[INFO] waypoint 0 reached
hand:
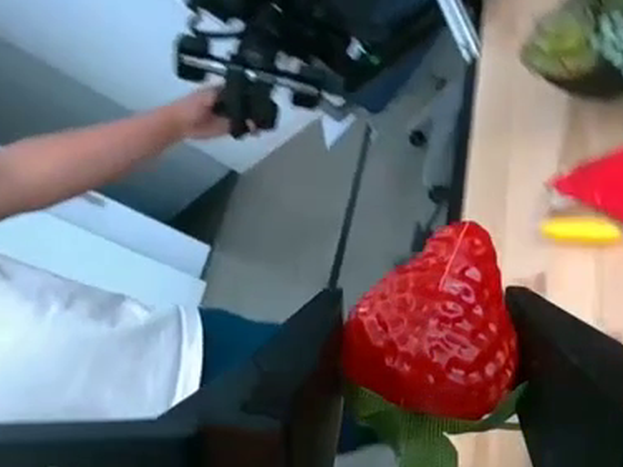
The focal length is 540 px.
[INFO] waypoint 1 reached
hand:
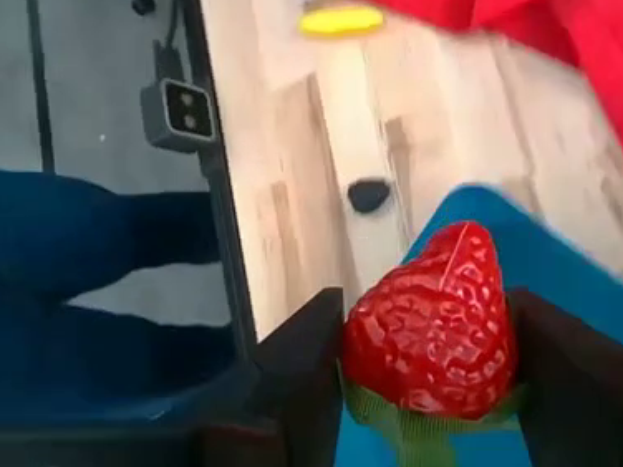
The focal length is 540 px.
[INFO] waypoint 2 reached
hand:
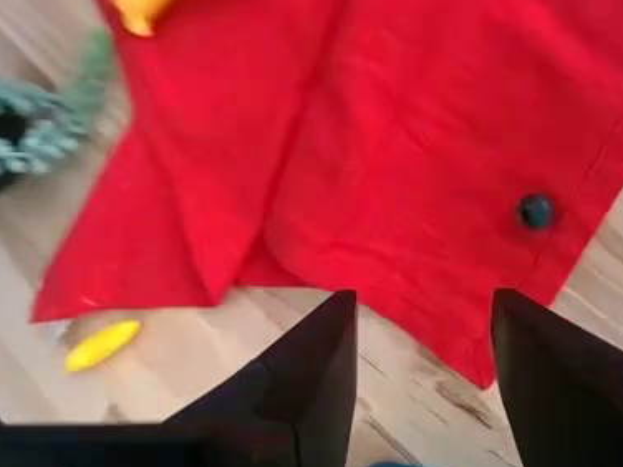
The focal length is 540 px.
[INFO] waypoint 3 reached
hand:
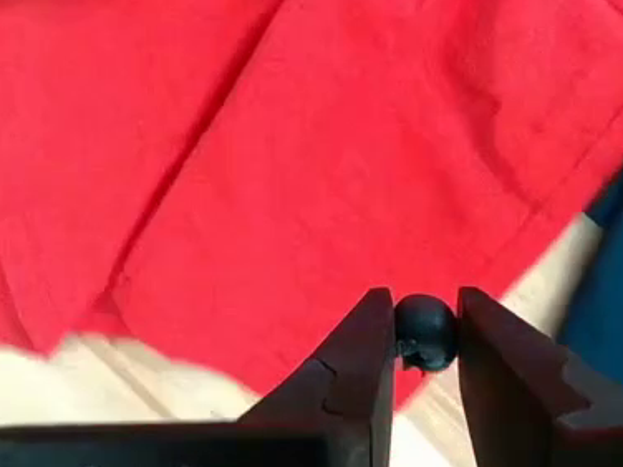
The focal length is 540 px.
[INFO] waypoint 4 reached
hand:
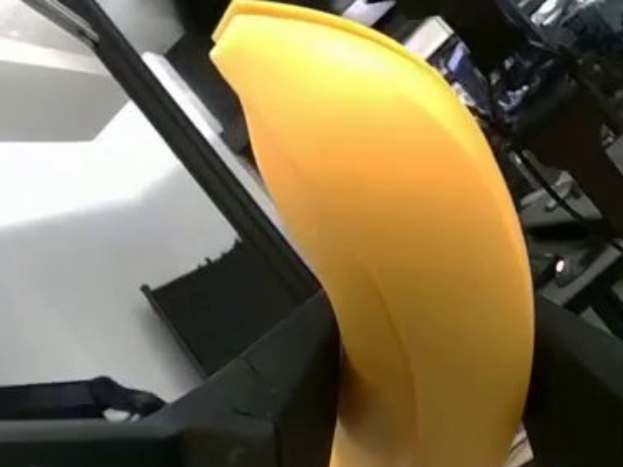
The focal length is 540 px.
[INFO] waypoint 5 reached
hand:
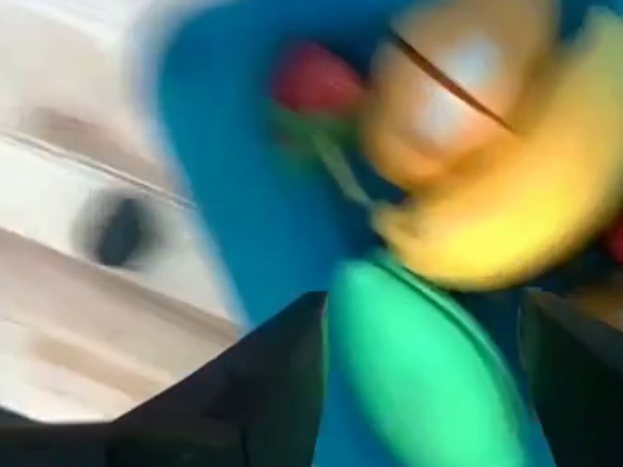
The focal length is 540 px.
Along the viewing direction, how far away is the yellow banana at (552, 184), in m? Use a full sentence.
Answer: Measured from the camera, the yellow banana at (552, 184) is 0.14 m away.
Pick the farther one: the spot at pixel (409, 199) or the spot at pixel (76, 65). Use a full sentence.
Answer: Out of the spot at pixel (409, 199) and the spot at pixel (76, 65), the one further from the camera is the spot at pixel (76, 65).
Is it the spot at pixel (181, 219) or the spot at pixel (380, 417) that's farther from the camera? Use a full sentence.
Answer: Of the spot at pixel (181, 219) and the spot at pixel (380, 417), the more remote from the camera is the spot at pixel (181, 219).
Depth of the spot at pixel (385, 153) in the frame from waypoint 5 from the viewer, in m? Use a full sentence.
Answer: The distance between the camera and the spot at pixel (385, 153) in the frame from waypoint 5 comes out to 0.16 m.
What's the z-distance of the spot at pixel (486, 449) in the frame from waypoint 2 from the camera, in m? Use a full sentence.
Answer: The picture puts the spot at pixel (486, 449) in the frame from waypoint 2 at a depth of 0.24 m.
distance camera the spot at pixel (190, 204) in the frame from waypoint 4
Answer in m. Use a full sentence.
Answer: The depth of the spot at pixel (190, 204) in the frame from waypoint 4 is 3.83 m.
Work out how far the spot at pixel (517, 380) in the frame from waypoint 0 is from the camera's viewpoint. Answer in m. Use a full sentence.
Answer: The spot at pixel (517, 380) in the frame from waypoint 0 is at a depth of 0.09 m.
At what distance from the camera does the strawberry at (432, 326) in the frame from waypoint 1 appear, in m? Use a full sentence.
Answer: The distance between the lens and the strawberry at (432, 326) in the frame from waypoint 1 is 0.08 m.
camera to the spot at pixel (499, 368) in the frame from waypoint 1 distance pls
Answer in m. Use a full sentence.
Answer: The scene depth at the spot at pixel (499, 368) in the frame from waypoint 1 is 0.08 m.
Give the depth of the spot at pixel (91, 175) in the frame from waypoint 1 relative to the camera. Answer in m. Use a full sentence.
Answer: From where the picture was taken, the spot at pixel (91, 175) in the frame from waypoint 1 is about 2.00 m away.
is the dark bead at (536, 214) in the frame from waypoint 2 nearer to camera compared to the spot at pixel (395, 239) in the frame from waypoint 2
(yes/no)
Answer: Yes
